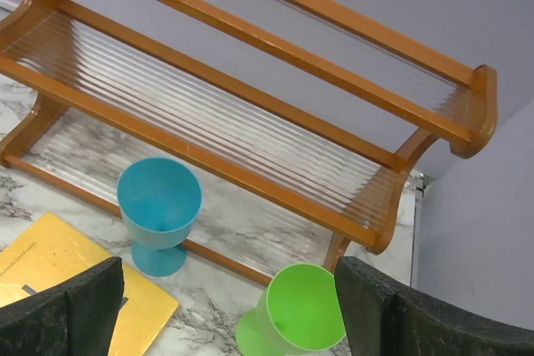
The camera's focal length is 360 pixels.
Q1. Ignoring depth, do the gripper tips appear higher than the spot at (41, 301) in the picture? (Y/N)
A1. Y

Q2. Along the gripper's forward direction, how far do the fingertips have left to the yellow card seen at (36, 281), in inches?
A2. 5.4

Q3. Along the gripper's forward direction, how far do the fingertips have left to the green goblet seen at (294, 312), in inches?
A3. 3.7

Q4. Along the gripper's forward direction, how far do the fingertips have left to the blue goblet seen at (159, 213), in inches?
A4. 7.7

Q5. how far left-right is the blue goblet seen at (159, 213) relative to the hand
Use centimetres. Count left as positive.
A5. +9.2

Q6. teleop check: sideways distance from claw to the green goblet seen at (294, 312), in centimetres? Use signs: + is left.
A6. -6.3

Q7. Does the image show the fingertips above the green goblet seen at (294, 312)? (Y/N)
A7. Y

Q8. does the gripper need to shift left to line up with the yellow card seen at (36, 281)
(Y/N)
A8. Y

